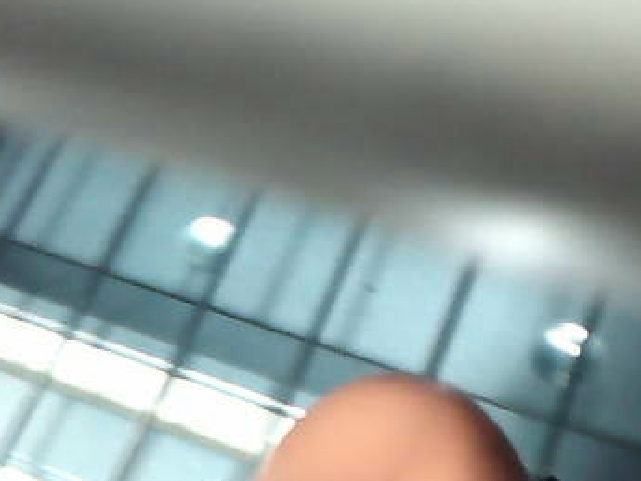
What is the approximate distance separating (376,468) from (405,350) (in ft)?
0.310

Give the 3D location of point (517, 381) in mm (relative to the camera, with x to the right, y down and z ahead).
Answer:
(45, 32, 185)

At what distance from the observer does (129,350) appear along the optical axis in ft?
0.648

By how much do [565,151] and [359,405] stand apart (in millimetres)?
93

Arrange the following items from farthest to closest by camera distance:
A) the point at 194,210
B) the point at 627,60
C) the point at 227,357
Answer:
1. the point at 194,210
2. the point at 227,357
3. the point at 627,60

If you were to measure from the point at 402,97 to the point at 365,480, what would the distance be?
10.8cm

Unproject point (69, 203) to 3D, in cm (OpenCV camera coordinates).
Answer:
(-6.8, -1.0, 23.5)

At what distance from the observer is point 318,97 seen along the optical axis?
197 mm

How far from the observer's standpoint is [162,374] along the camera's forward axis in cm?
19.3

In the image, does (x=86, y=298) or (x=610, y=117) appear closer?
(x=610, y=117)

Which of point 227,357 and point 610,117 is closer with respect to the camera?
point 610,117

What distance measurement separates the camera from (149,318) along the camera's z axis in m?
0.200

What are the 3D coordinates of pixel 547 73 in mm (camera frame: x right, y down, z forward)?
(46, -34, 169)

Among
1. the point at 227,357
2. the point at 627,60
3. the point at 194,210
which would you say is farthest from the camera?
the point at 194,210

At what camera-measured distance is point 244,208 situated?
22.4cm

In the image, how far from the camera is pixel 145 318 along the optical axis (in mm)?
200

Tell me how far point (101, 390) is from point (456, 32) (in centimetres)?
11.7

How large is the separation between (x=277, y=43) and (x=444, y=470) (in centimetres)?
11.9

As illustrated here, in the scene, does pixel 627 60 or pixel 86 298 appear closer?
pixel 627 60

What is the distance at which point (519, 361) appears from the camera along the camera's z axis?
0.187 meters

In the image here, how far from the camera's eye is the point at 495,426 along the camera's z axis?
4.39 inches

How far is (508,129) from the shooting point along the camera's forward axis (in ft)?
0.595

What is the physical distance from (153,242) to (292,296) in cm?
4.2
